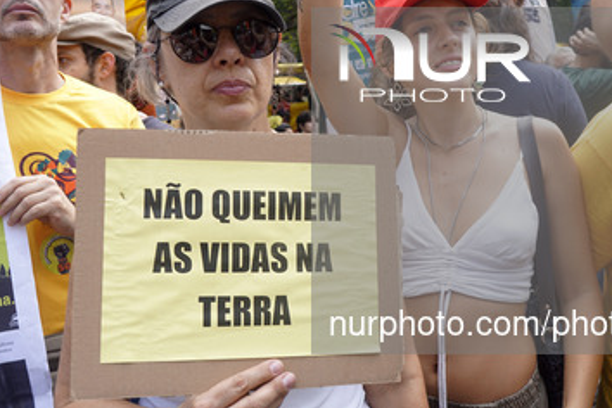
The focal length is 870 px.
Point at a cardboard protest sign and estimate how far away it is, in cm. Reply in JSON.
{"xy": [230, 261], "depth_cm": 101.3}
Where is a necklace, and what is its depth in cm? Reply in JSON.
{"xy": [467, 185], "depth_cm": 135.4}
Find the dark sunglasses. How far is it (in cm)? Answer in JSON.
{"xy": [210, 38], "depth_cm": 125.8}
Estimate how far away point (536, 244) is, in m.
1.343
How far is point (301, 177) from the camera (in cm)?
104.2
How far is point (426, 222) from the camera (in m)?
1.319
